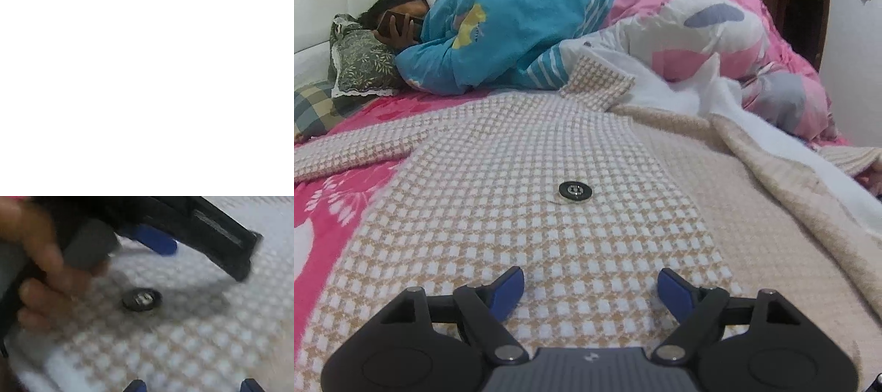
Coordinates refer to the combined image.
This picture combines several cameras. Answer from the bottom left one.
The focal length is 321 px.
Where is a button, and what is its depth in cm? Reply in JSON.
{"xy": [141, 299], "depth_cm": 19.7}
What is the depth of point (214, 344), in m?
0.177
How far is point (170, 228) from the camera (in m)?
0.150
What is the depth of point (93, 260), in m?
0.173
